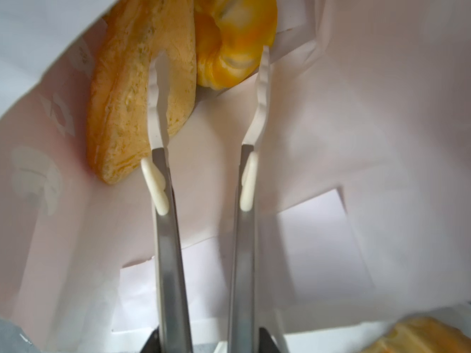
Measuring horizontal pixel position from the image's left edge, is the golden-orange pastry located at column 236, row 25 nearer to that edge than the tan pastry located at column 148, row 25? no
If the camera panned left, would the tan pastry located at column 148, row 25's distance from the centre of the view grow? no
